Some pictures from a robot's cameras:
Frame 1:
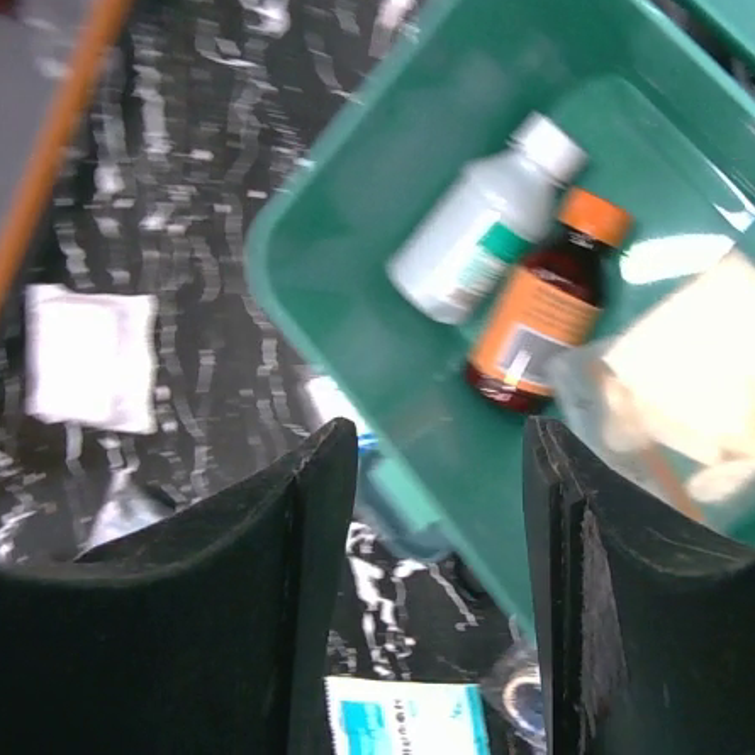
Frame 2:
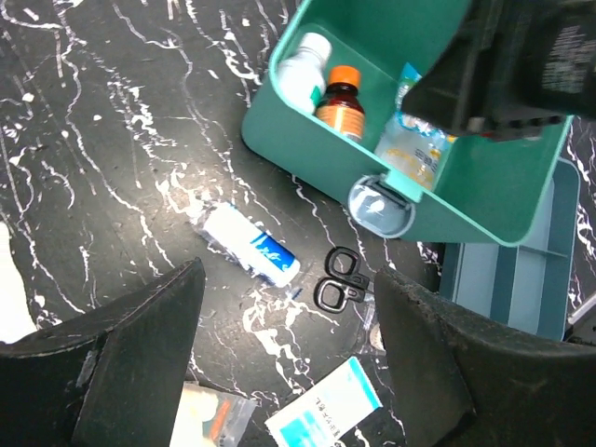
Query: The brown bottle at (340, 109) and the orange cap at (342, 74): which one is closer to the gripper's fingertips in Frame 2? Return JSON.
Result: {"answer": "brown bottle"}
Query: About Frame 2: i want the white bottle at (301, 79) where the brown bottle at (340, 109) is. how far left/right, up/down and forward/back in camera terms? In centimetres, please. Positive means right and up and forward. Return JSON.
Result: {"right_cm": 3.3, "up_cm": -2.1, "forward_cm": 1.0}
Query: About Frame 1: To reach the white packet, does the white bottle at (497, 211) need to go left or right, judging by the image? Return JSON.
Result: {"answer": "left"}
